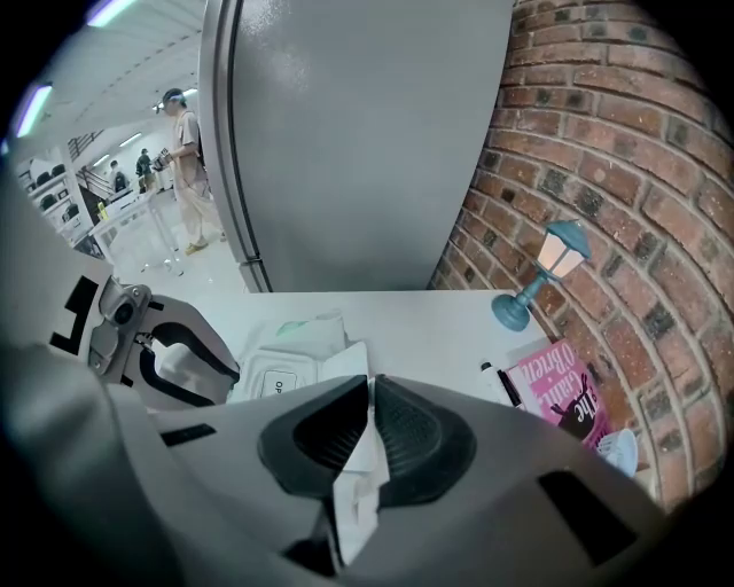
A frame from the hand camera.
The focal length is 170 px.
Give an estimate of the distance between point (x=227, y=255) and point (x=207, y=287). Report lengths in millimetres. Roughly is fine.
424 mm
how far between point (x=284, y=145) and point (x=390, y=269)
Report lengths in millimetres. Roughly is fine.
380 mm
What's the distance from my viewpoint to point (x=498, y=239) in millimetres? Roughly is fine.
346 mm
Estimate the distance between the camera and point (x=227, y=255). Report lengths in millimetres. Roughly is fine.
1438 mm
Which one is closer up, point (x=381, y=225) or point (x=207, y=287)?
Point (x=381, y=225)
